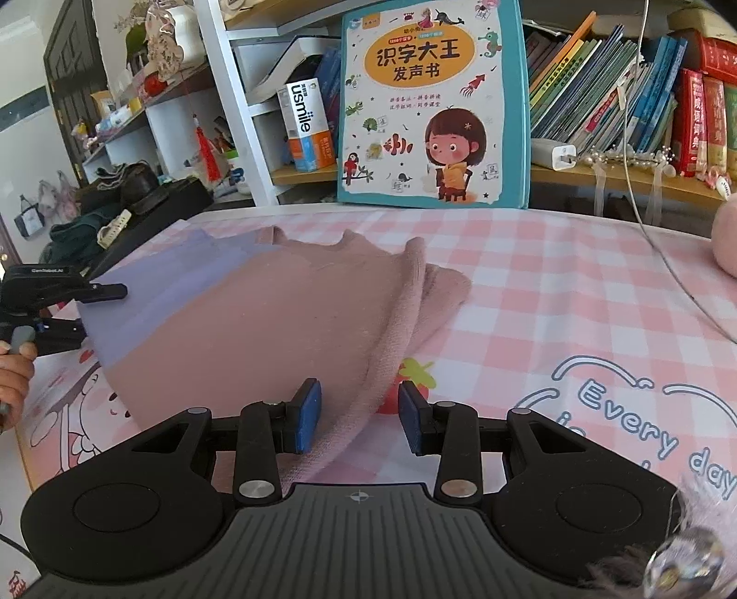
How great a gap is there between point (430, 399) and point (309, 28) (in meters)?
0.71

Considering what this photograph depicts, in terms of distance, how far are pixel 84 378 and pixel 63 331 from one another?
5.6cm

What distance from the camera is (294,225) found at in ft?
1.40

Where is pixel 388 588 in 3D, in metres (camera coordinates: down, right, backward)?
(0.039, 0.004, -0.035)

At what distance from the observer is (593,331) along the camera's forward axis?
0.571ft

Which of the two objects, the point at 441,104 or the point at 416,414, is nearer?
the point at 416,414

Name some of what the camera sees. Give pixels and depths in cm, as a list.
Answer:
- lilac-and-pink knit sweater (258, 317): 20.7 cm

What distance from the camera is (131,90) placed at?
0.91 metres

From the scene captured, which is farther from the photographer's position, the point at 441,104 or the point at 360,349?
the point at 441,104

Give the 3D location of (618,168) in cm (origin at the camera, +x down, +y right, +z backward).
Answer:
(-15.3, 28.9, -27.5)

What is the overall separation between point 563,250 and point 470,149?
0.493ft

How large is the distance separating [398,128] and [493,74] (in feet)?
0.43

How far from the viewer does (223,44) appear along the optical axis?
38.6 cm

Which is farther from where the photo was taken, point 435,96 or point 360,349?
point 435,96

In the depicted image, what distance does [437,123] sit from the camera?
0.33m

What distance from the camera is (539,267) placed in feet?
0.78

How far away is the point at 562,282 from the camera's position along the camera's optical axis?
21.7cm

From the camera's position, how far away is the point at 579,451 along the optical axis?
0.06 metres
